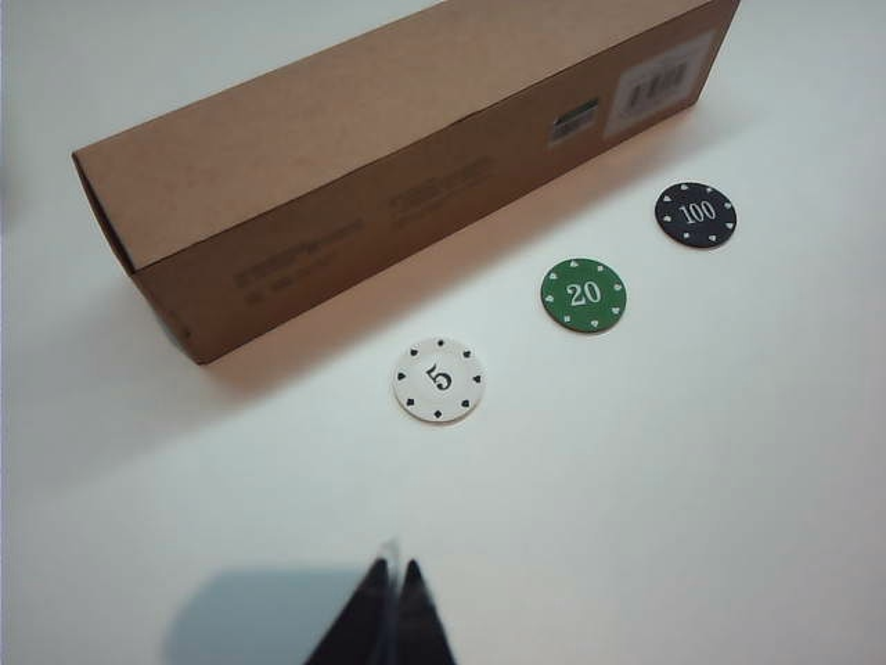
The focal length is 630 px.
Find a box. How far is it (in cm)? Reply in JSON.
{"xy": [388, 154], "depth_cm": 23.5}
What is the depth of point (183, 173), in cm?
22.7
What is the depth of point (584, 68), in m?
0.266
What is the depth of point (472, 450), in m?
0.251
